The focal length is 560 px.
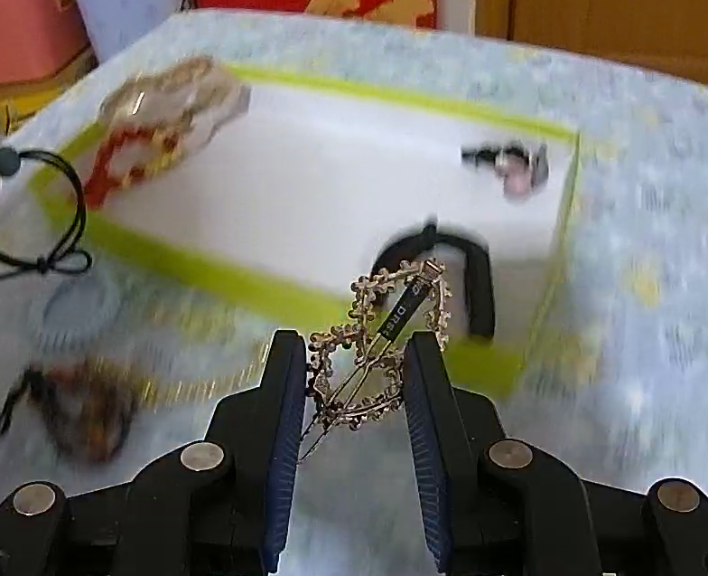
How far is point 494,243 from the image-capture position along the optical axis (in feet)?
0.90

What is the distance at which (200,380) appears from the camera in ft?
0.76

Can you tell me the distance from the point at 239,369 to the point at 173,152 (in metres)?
0.16

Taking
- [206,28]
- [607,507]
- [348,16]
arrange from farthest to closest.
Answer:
[348,16] > [206,28] > [607,507]

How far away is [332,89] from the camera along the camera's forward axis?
33.0 cm

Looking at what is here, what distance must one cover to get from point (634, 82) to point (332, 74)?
23.6cm

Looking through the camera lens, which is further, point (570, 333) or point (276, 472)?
point (570, 333)

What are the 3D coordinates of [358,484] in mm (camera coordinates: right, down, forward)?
(2, 74, 200)

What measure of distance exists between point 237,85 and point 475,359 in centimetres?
23.9

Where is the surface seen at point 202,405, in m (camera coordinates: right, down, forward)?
(-0.063, 0.050, 0.225)

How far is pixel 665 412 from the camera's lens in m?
0.20

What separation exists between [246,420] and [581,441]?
16.1 cm

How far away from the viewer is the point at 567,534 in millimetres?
61

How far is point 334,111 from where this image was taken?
1.114ft

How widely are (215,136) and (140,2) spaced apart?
559 mm

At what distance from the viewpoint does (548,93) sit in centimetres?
36.2

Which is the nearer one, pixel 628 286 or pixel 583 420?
pixel 583 420

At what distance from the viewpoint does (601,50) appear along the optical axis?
3.132ft

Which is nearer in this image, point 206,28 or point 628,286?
point 628,286

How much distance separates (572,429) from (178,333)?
0.18m

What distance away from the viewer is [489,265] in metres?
0.24

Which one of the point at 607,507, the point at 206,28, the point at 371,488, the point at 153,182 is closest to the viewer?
the point at 607,507

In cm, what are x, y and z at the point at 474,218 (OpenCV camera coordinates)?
(6.3, -3.6, 28.5)
